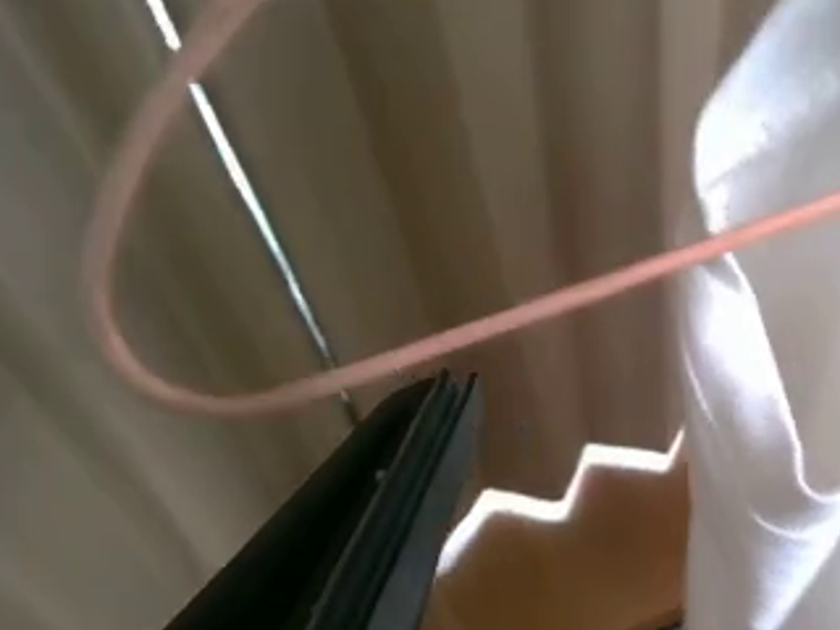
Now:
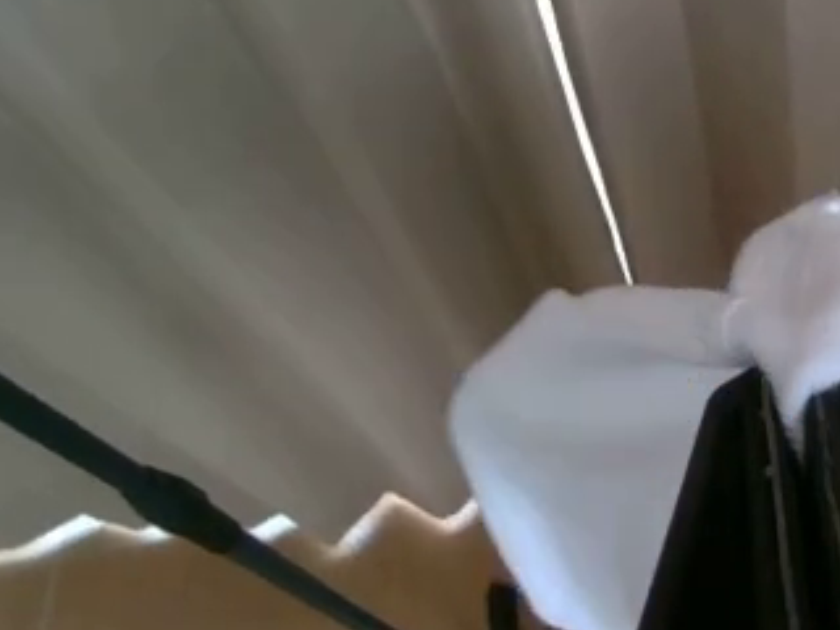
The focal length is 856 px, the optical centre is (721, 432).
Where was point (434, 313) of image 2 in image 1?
[67, 391]
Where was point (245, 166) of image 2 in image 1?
out of view
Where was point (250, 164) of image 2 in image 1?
out of view
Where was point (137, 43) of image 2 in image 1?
out of view
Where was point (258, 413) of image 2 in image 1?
out of view
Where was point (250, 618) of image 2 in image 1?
out of view
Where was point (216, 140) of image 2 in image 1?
out of view
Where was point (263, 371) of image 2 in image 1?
out of view
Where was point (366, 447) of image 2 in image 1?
out of view
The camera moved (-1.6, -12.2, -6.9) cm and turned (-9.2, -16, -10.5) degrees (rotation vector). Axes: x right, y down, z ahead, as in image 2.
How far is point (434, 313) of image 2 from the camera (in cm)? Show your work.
In image 1: (67, 391)
Lens distortion: small
With the camera's turn undone = (67, 391) rotated by (9.2, 16, 10.5) degrees = (400, 182)
Disparity in y = 182 - 313 = -131 px
Pixels from centre = 182 - 432 = -250 px
Depth = (focal length * move down - pixels from centre * move ahead) / disparity = (856 * (-12.2) - (-250) * (-6.9)) / (-131) = (-10443.2 - 1725) / (-131) = -12168.2 / (-131) = 92.9 cm
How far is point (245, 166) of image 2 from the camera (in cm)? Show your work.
In image 1: out of view, so can't triangulate
Estimated depth: about 70.7 cm
